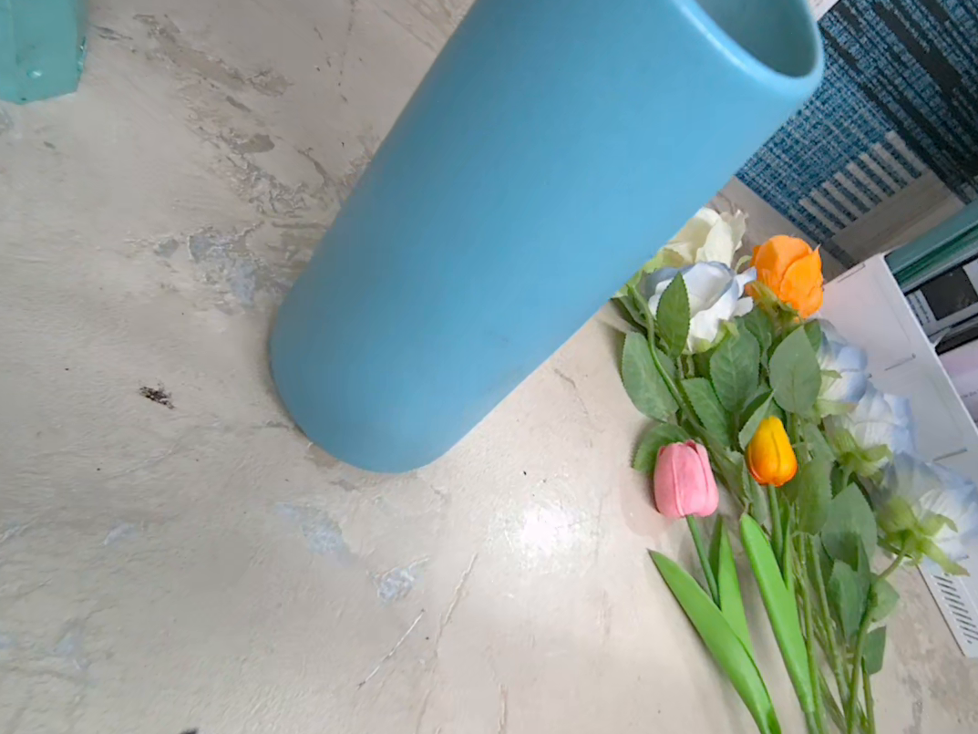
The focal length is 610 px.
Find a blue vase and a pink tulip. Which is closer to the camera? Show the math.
Blue vase: at (622, 66), depth: about 12.4 cm
Pink tulip: at (683, 460), depth: about 35.3 cm
Compare the depths: 12.4 < 35.3
Answer: blue vase
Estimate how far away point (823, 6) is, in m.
0.516
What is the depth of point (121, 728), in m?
0.200
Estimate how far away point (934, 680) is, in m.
0.485
